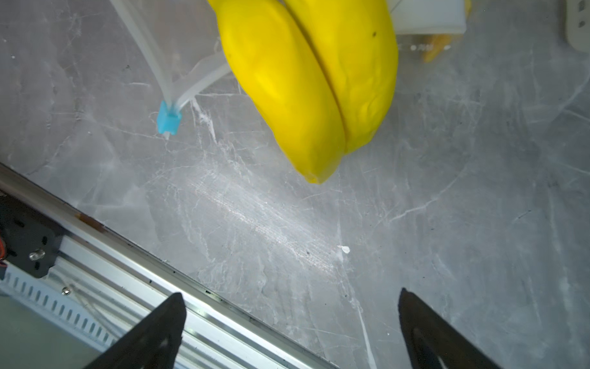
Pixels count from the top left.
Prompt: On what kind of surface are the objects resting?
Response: The objects are resting on a grey surface marked with scuffs and pale streaks.

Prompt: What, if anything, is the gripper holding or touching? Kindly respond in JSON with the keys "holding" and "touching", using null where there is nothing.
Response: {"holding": null, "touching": null}

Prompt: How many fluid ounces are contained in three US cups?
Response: Three US cups contain 24 US fluid ounces.

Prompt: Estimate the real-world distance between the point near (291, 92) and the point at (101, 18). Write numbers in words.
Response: Twenty-six centimetres.

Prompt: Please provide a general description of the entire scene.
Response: The photo looks down on a scuffed grey surface with a glossy, bright yellow object made up of two elongated lobes near the top. Beside it is a translucent, pale item with a small blue piece at its corner. A metal rail runs diagonally across the lower left, and two dark gripper fingers appear at the bottom edge.

